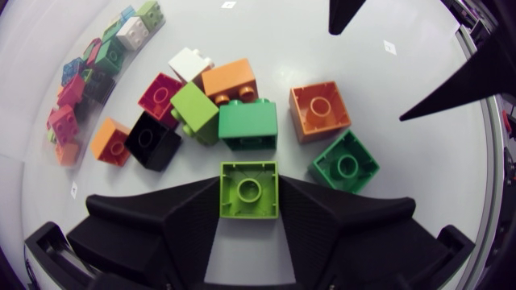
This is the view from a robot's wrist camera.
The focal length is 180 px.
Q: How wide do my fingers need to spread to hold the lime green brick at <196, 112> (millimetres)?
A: 24
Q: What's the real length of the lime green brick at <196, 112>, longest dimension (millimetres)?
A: 41
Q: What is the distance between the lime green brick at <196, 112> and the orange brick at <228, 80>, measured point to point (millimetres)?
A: 28
